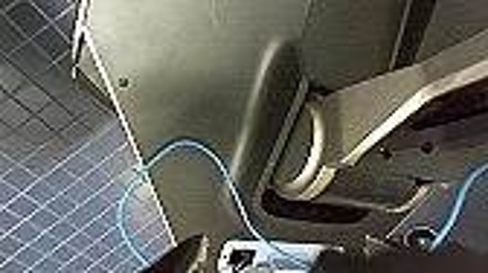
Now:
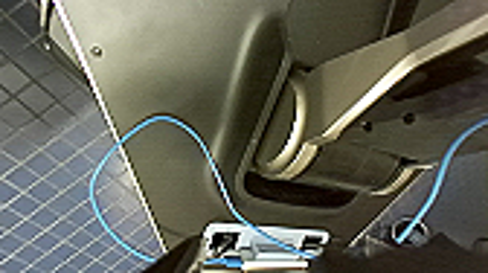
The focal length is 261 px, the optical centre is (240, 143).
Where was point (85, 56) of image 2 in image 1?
[113, 87]
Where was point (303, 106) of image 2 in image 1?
[321, 129]
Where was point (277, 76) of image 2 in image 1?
[294, 100]
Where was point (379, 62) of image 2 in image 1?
[396, 92]
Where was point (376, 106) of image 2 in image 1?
[394, 134]
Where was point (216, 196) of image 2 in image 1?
[234, 213]
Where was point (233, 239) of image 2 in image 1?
[251, 256]
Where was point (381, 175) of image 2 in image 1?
[398, 194]
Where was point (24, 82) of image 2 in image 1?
[45, 101]
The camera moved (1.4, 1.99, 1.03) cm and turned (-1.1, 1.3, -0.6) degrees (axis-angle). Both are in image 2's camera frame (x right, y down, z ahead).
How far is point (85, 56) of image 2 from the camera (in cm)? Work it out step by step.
Match in image 1: (113, 87)
Lens distortion: small
Without the rotation = (113, 87) rotated by (1.1, -1.3, 0.6) degrees = (106, 80)
Shift in y = 80 - 56 = 24 px
Pixels from centre = 80 - 143 = -63 px
Depth = (focal length * move down - pixels from centre * move ahead) / shift = (261 * 1.99 - (-63) * 1.03) / 24 = (519.39 - (-64.89)) / 24 = 584.28 / 24 = 24.3 cm
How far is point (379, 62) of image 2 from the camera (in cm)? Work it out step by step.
Match in image 1: (396, 92)
Lens distortion: small
Without the rotation = (396, 92) rotated by (1.1, -1.3, 0.6) degrees = (389, 89)
Shift in y = 89 - 62 = 27 px
Pixels from centre = 89 - 143 = -54 px
Depth = (focal length * move down - pixels from centre * move ahead) / shift = (261 * 1.99 - (-54) * 1.03) / 27 = (519.39 - (-55.62)) / 27 = 575.01 / 27 = 21.3 cm
